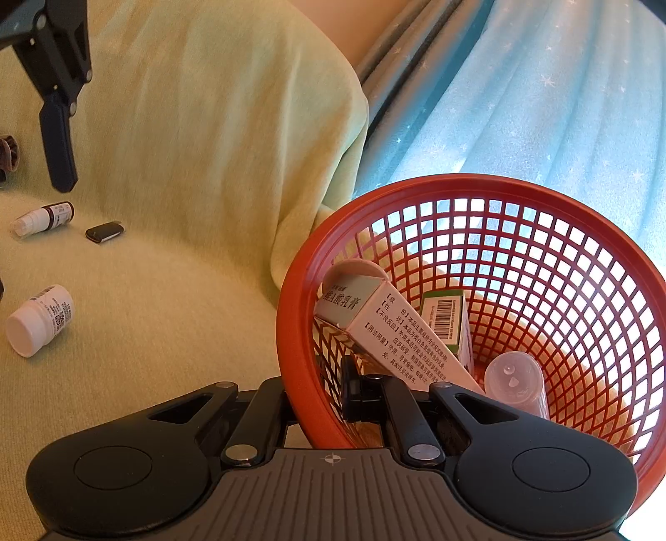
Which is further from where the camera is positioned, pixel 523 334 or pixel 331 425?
pixel 523 334

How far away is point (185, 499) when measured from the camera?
4.0cm

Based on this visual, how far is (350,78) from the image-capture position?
1.420 ft

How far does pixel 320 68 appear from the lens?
1.280 feet

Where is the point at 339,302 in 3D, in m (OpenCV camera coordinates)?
(0.000, 0.004, 0.152)

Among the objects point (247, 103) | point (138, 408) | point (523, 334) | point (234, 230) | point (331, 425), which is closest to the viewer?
point (331, 425)

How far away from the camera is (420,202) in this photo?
0.188 meters

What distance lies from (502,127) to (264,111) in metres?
0.417

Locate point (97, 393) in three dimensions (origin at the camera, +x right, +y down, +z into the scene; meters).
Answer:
(-0.141, 0.059, 0.133)

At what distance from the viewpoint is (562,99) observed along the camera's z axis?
0.374m

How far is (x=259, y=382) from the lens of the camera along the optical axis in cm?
25.2

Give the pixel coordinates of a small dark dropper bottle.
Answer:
(43, 217)

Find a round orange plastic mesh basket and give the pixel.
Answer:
(541,266)

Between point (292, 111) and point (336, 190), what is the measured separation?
6.27 inches

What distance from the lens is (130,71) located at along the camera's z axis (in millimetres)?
242

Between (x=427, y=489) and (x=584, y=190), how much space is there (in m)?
0.613

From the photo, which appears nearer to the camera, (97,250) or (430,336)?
(430,336)

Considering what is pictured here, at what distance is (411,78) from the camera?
0.470 metres

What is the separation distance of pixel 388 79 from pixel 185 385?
1.902 ft
